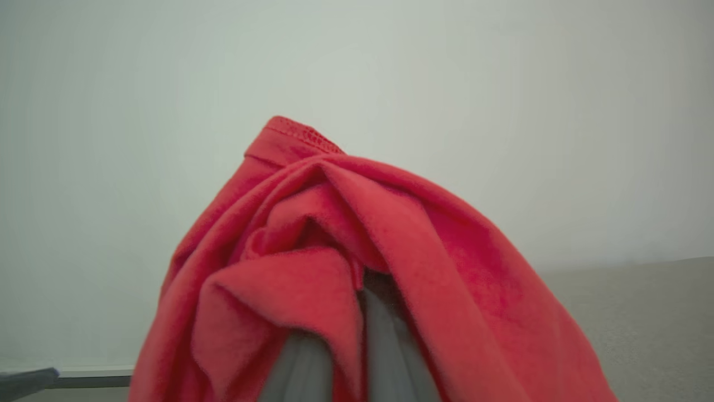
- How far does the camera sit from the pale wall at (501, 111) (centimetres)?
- I'd say 57 cm.
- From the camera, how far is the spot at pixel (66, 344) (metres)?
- Close to 0.65 m.
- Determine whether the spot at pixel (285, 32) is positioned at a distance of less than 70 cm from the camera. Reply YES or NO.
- YES.
